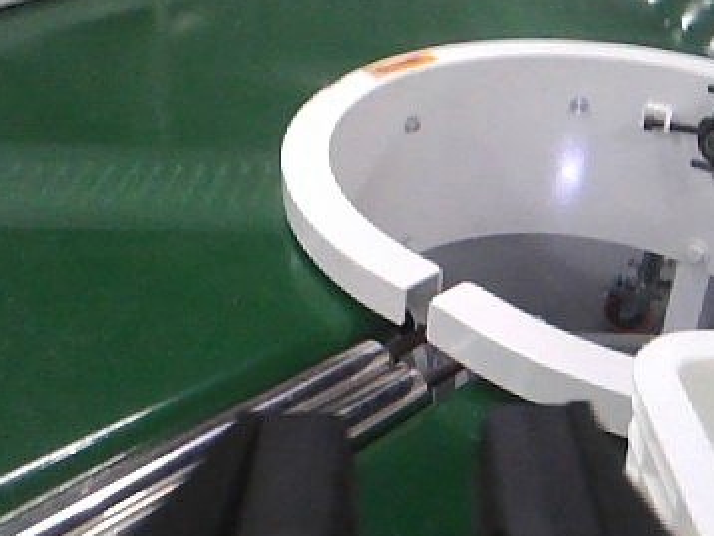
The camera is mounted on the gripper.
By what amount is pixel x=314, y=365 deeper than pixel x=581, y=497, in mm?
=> 549 mm
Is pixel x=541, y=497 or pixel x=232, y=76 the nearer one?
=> pixel x=541, y=497
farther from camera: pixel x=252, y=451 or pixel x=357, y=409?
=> pixel x=357, y=409
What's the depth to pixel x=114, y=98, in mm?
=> 996 mm
